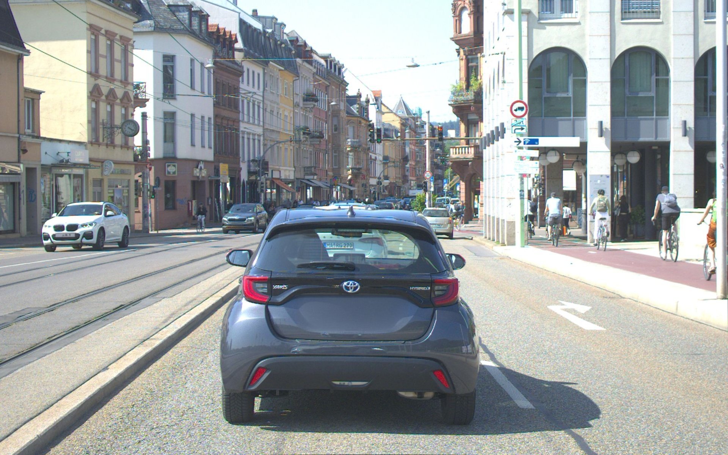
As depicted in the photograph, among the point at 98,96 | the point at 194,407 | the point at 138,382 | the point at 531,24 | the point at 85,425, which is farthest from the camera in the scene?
the point at 98,96

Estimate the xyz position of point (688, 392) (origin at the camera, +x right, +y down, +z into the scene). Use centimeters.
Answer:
(270, 139, 1076)

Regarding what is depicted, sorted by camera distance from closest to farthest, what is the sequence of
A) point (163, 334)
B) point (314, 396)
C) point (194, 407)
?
point (314, 396)
point (194, 407)
point (163, 334)

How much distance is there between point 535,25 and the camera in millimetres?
44775

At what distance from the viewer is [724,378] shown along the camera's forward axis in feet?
38.5

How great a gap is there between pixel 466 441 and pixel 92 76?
199 feet

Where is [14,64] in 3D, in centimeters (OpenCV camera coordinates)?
(-1494, -678, 5586)

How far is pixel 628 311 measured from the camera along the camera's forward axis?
19.0 metres

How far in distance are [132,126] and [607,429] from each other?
64901 mm

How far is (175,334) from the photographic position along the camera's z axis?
1399 centimetres

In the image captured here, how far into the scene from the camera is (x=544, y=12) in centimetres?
4480

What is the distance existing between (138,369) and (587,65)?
118 feet

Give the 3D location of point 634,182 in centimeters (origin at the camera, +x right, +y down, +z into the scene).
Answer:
(1164, -169, 5538)

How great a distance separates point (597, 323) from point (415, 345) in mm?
9154

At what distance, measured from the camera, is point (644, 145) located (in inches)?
1966

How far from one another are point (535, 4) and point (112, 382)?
120ft

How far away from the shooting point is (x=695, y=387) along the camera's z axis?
36.3ft

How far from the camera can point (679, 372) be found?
12043mm

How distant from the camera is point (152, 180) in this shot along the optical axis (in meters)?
78.5

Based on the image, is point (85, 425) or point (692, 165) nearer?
point (85, 425)

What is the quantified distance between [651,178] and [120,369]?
1762 inches

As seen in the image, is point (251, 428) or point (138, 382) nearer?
point (251, 428)

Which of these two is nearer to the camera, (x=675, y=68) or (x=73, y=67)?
(x=675, y=68)
